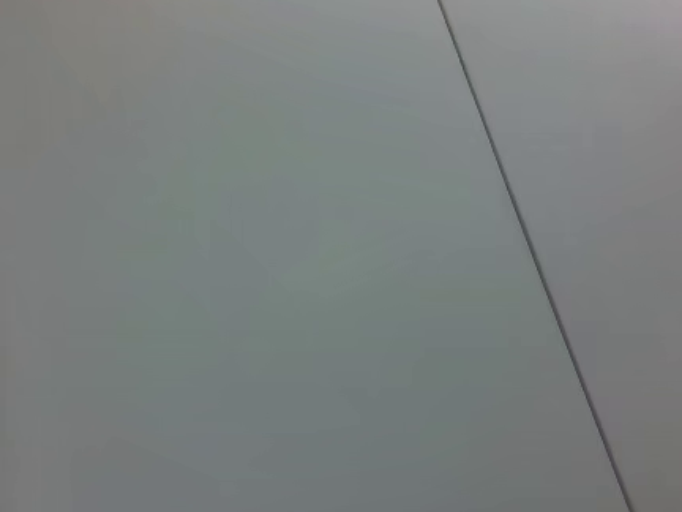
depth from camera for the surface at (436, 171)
Approximately 75.9 centimeters

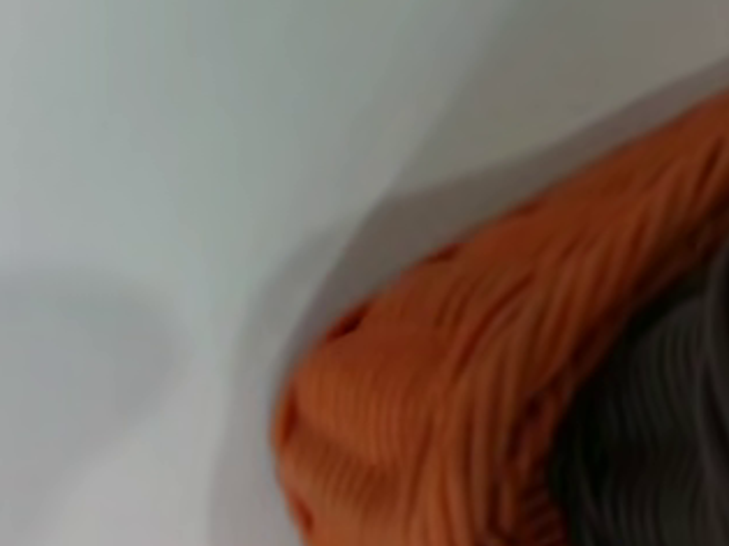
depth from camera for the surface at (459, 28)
Approximately 28.7 centimeters

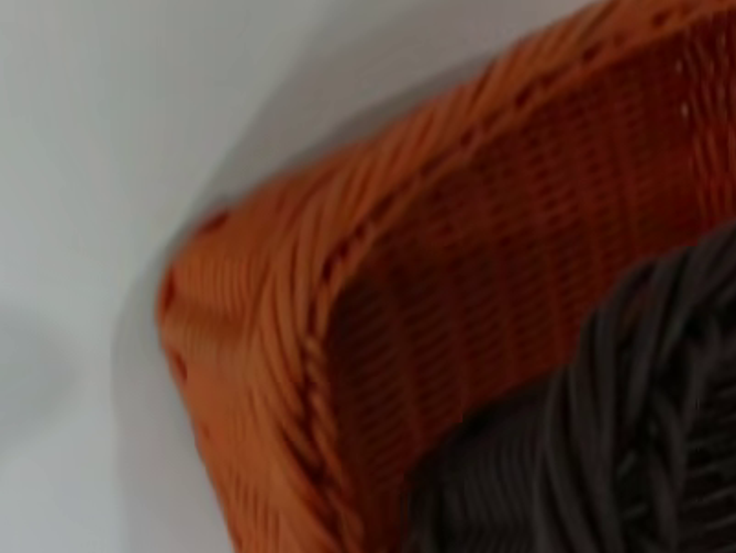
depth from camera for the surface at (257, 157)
Approximately 30.4 centimeters

